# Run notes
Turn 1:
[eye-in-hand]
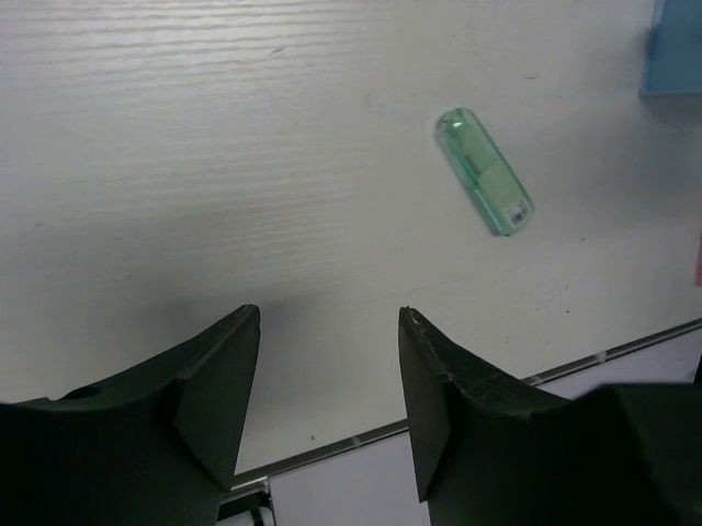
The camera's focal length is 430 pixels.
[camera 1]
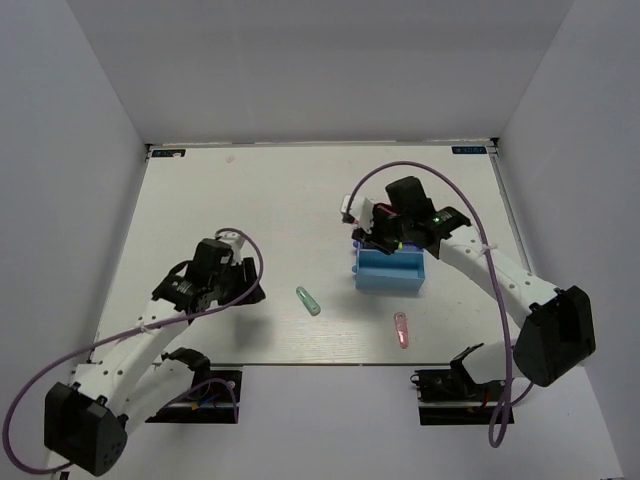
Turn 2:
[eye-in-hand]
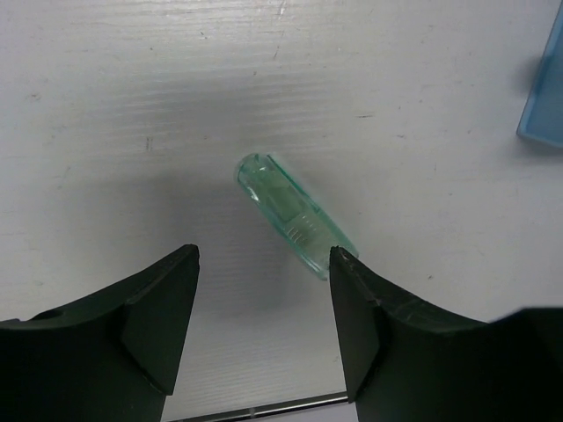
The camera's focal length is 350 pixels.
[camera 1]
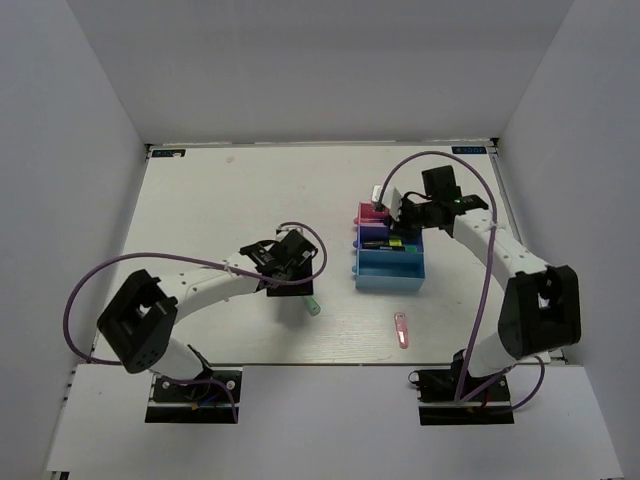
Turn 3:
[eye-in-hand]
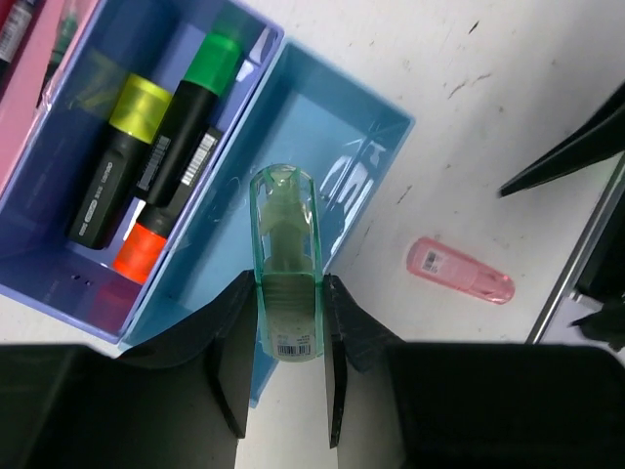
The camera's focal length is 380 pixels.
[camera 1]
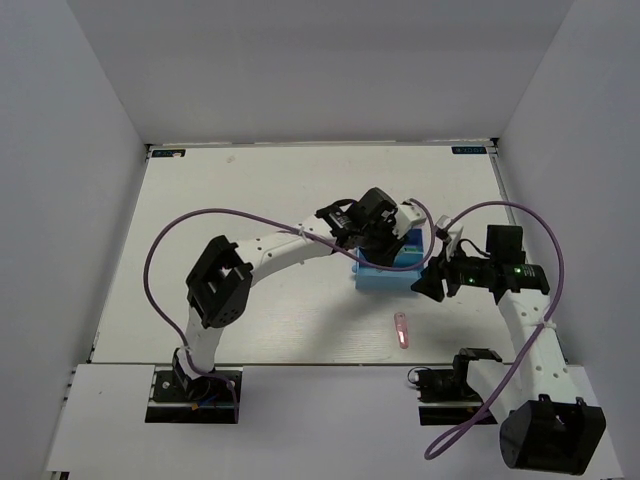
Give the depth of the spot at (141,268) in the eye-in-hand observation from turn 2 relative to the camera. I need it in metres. 0.187 meters
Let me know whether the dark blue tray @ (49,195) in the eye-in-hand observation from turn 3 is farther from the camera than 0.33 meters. no
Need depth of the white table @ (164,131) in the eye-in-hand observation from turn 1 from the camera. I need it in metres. 0.187 meters
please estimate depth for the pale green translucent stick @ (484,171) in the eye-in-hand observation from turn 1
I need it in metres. 0.239 meters
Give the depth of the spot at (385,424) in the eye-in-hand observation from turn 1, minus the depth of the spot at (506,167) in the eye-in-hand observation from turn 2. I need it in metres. 0.089 meters
